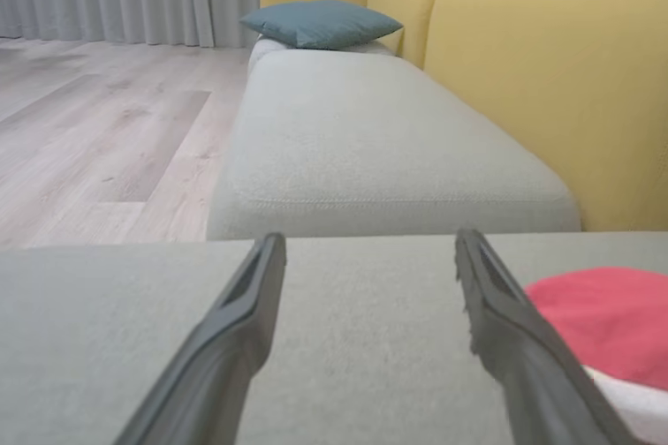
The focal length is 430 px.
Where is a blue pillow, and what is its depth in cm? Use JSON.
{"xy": [330, 23], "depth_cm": 156.6}
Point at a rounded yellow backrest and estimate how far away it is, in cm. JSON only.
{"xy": [664, 70], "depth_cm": 56.8}
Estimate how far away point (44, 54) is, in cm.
270.5
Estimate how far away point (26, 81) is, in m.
2.132
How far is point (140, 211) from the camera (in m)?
1.135
